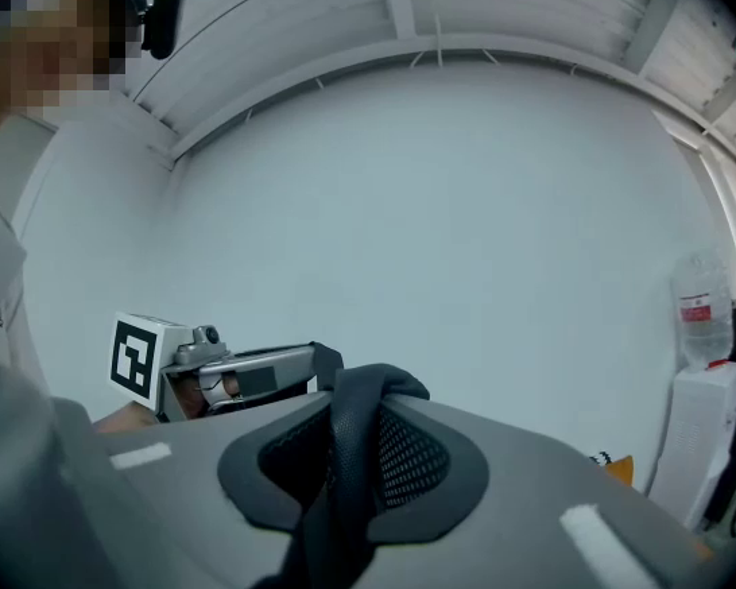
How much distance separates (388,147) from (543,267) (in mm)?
792

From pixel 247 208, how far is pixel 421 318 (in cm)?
101.0

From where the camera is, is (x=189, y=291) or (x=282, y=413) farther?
(x=189, y=291)

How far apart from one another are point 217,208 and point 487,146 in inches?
57.09

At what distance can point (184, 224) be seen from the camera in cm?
109.2

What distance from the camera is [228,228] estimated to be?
0.949 meters

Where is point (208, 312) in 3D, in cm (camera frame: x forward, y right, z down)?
(89.4, -82.9, 8.8)

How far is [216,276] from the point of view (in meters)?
0.915

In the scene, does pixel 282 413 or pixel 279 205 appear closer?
pixel 282 413

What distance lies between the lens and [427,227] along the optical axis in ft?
2.304

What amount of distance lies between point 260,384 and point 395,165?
2.980 ft

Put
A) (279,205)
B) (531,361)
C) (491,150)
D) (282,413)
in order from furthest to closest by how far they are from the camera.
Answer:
(279,205) → (491,150) → (531,361) → (282,413)

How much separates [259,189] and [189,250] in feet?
2.015

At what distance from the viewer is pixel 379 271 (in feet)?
2.353

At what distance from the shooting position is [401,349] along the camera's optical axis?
0.654 m

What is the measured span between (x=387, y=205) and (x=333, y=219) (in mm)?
223

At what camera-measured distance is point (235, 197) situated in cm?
97.9

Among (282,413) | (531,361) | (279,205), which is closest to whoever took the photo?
(282,413)

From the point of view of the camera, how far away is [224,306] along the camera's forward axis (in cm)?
86.9

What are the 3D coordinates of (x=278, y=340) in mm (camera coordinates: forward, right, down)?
(771, -362, 185)

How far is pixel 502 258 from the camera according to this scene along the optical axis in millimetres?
622

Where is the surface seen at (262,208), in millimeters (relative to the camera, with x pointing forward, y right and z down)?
(910, -527, -435)

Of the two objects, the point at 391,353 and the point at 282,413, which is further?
the point at 391,353
